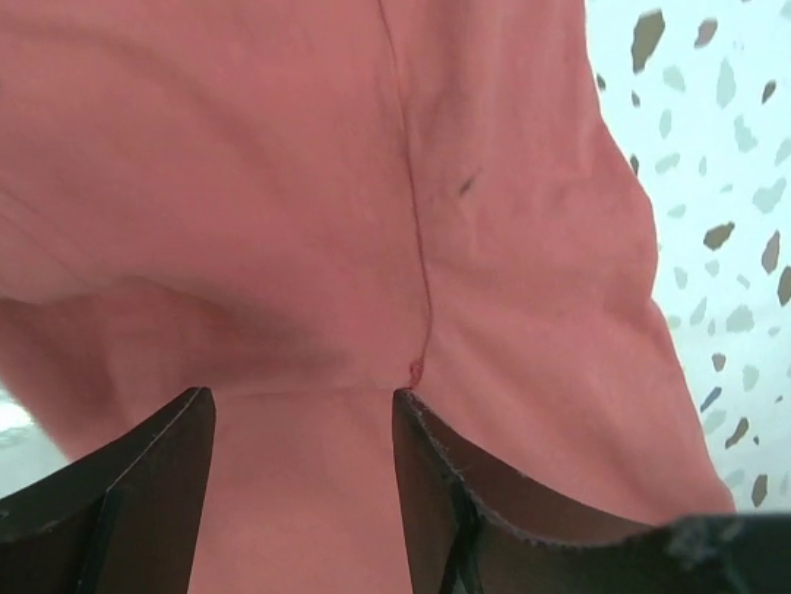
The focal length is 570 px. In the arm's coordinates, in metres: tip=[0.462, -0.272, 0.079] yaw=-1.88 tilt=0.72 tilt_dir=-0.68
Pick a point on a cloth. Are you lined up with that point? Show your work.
Cloth: pixel (301, 183)
Going straight down, the gripper lands at: (258, 347)
Gap right in the image: about 0.017 m
Gap up in the image: about 0.057 m
Image right, in the arm's axes = (cos(yaw), sin(yaw)) = (cos(-1.88), sin(-1.88)) = (-0.304, -0.953)
Image up, in the arm's axes = (-sin(yaw), cos(yaw)) = (0.953, -0.304)
Move = gap right * image right + gap up * image up = 0.017 * (-0.304, -0.953) + 0.057 * (0.953, -0.304) = (0.049, -0.034) m
New position = tip + move = (0.462, -0.272) + (0.049, -0.034) = (0.511, -0.306) m
Length of the move = sqrt(0.049^2 + (-0.034)^2) = 0.060 m
Lined up (within 0.02 m)? 0.060 >= 0.02, so no
